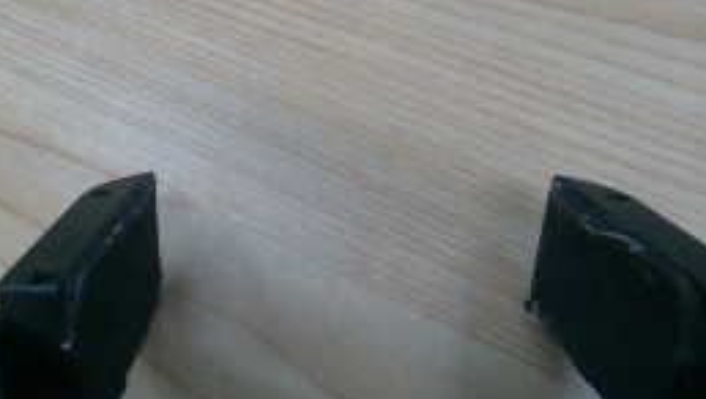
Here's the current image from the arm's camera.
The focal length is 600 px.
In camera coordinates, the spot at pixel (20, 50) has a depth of 12.6 cm.
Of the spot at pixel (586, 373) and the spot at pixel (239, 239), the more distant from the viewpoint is the spot at pixel (239, 239).
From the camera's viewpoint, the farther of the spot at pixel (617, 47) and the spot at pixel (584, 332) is the spot at pixel (617, 47).
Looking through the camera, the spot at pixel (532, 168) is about 12.2 cm away.
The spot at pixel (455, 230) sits 11.4 cm from the camera.
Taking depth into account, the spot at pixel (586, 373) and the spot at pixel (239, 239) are 6.0 cm apart.
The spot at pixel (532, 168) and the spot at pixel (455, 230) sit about 2.2 cm from each other.
